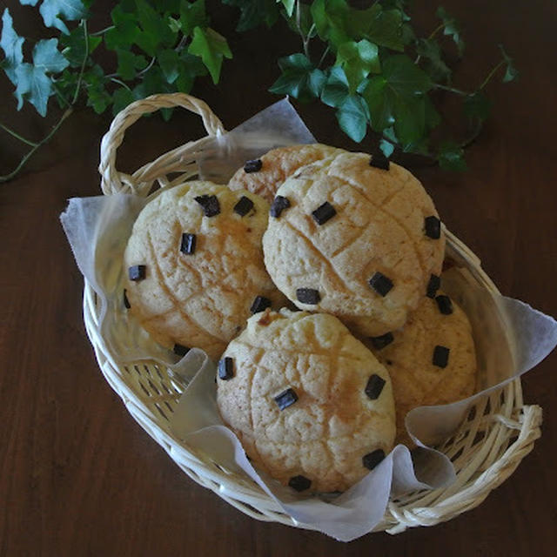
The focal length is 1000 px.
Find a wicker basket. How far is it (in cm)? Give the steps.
Pixel: (160, 390)
Edge pixels: (101, 174), (480, 501)
Size in the image = sqrt((480 - 101)^2 + (501 - 174)^2) = 501 px
Physical size: about 27.8 cm
Depth = focal length * physical size / size in the image = 1000 * 27.8 / 501 = 55.5 cm
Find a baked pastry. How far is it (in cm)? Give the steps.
Pixel: (355, 242)
Edge pixels: (280, 186), (430, 292)
Size in the image = sqrt((430 - 280)^2 + (292 - 186)^2) = 184 px
Physical size: about 10.0 cm
Depth = focal length * physical size / size in the image = 1000 * 10.0 / 184 = 54.3 cm
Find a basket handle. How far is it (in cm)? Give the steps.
Pixel: (130, 118)
Edge pixels: (99, 171), (195, 97)
Size in the image = sqrt((195 - 99)^2 + (171 - 97)^2) = 121 px
Physical size: about 7.4 cm
Depth = focal length * physical size / size in the image = 1000 * 7.4 / 121 = 61.2 cm
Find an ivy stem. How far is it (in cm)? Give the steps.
Pixel: (83, 62)
Edge pixels: (74, 104), (86, 20)
Size in the image = sqrt((86 - 74)^2 + (104 - 20)^2) = 85 px
Physical size: about 5.6 cm
Depth = focal length * physical size / size in the image = 1000 * 5.6 / 85 = 65.9 cm
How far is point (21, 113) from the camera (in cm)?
71.7
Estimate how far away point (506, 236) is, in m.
0.673
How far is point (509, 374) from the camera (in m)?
0.569
